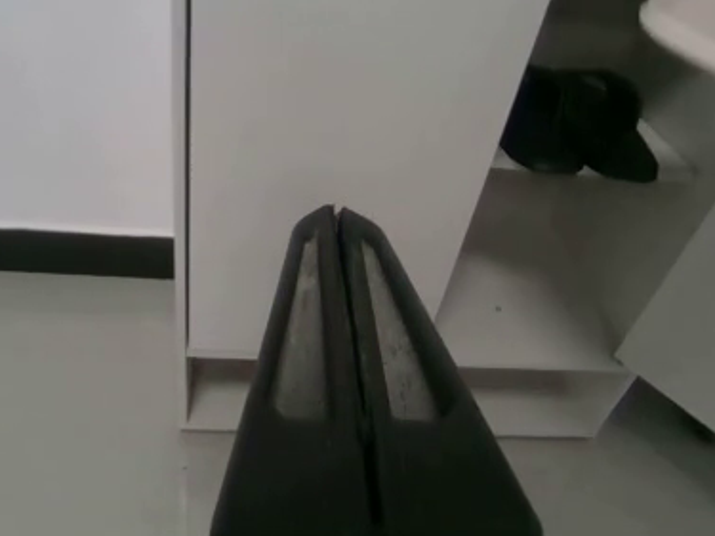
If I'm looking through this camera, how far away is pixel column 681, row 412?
843 millimeters or so.
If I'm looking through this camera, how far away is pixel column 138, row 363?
733 millimeters or so.
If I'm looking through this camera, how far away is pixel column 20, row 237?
762 millimeters or so.
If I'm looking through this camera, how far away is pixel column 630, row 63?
725 millimeters or so.
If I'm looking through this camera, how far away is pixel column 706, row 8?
339 millimeters or so.
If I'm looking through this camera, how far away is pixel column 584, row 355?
694 millimeters or so.
